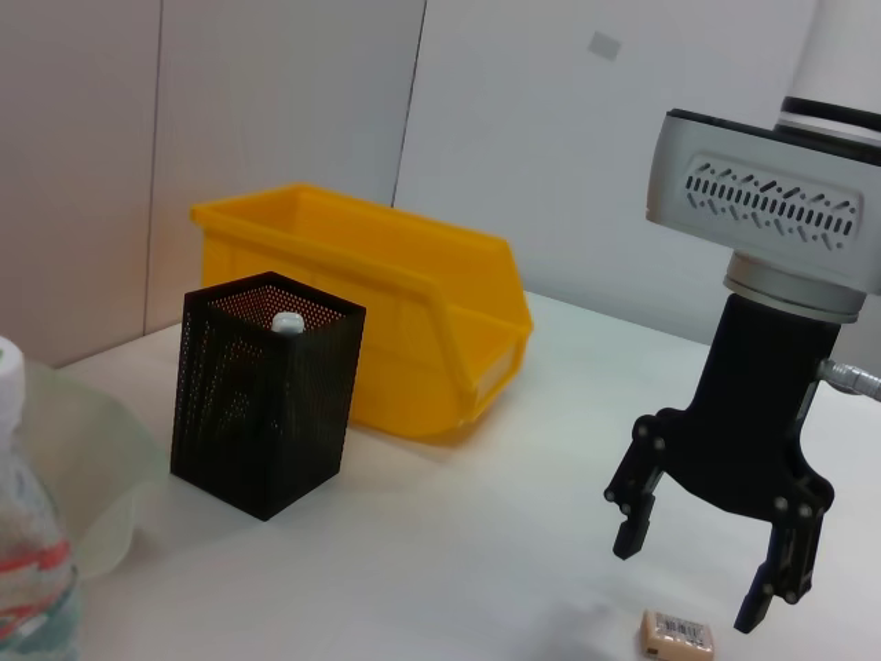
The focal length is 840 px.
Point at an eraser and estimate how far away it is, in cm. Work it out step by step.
Pixel: (676, 636)
Opposite edges: (639, 635), (710, 635)
Apparent size = 710 − 639 = 71 px
True size ≈ 3.4 cm
Depth = focal length × true size ÷ apparent size = 840 × 3.4 ÷ 71 = 40.2 cm
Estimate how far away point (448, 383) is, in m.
0.532
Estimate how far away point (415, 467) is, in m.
0.535
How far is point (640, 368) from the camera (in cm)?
77.0
